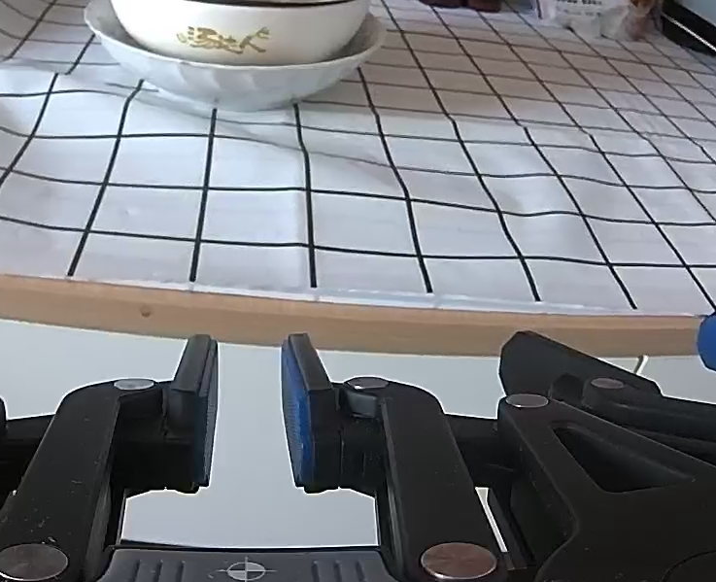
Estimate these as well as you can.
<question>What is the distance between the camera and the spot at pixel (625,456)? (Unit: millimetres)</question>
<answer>about 89 millimeters</answer>
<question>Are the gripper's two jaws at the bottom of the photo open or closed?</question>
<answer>open</answer>
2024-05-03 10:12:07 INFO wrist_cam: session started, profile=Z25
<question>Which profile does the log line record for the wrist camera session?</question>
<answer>The log line records the profile Z25.</answer>
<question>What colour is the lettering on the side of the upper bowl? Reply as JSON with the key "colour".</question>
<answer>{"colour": "gold"}</answer>
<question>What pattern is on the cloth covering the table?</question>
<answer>The cloth has a grid pattern of dark lines.</answer>
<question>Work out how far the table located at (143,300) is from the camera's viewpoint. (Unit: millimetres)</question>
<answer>about 271 millimeters</answer>
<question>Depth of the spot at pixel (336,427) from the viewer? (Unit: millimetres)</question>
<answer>about 102 millimeters</answer>
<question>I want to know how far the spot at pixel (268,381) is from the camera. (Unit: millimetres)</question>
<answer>about 290 millimeters</answer>
